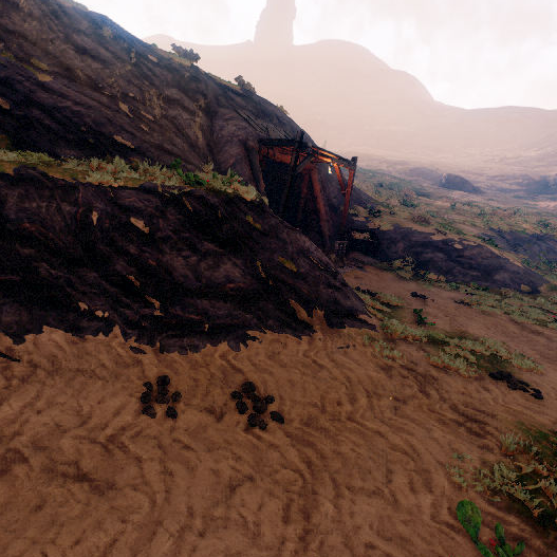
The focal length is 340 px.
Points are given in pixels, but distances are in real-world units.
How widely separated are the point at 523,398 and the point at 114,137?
34.8ft

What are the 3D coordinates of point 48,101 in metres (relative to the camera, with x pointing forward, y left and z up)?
(8.01, 5.68, 4.36)

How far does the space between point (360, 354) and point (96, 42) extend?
13381 mm

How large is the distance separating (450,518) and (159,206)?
615 cm

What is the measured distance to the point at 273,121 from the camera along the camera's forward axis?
1803 centimetres

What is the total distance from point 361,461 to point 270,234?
16.7 ft

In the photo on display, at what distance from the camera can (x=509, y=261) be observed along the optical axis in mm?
17611

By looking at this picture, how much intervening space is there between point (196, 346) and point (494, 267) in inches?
653

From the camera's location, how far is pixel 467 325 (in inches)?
392

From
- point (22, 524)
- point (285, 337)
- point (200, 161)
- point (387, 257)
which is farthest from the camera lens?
point (387, 257)

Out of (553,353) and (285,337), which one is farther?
(553,353)

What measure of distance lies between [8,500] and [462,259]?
714 inches

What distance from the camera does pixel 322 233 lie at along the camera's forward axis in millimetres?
17679

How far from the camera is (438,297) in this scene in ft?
42.5

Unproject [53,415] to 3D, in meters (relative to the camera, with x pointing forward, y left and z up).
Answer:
(3.33, 2.23, -1.35)

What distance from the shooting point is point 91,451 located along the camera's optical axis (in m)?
3.15

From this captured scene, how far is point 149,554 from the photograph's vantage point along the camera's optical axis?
2458 millimetres

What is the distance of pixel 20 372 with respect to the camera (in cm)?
359

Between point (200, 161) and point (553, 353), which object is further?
point (200, 161)

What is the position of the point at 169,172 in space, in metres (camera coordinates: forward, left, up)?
(7.32, 2.41, 2.35)

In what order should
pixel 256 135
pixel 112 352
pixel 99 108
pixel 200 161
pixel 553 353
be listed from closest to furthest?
pixel 112 352, pixel 553 353, pixel 99 108, pixel 200 161, pixel 256 135

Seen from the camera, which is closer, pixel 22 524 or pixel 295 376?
pixel 22 524

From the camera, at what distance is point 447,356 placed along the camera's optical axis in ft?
22.6
